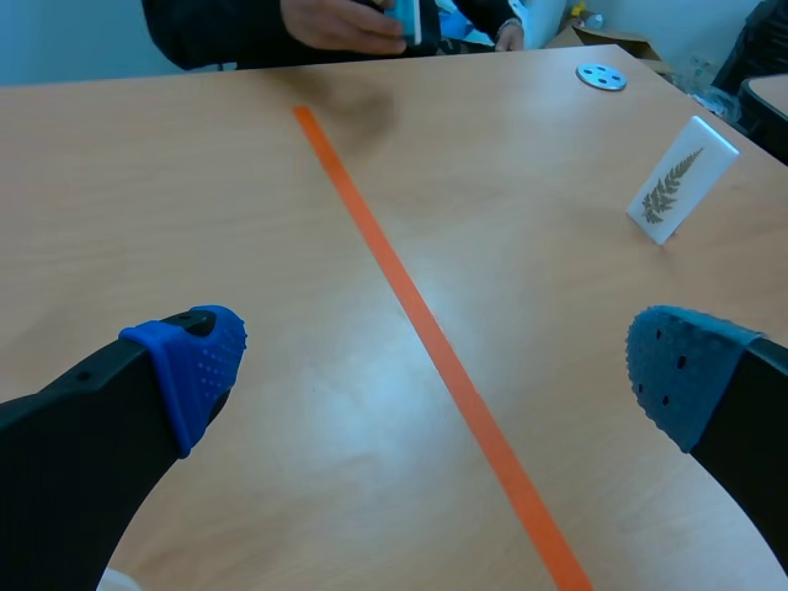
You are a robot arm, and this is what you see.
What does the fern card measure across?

5.4 cm

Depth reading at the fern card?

45.8 cm

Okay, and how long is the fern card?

11.0 cm

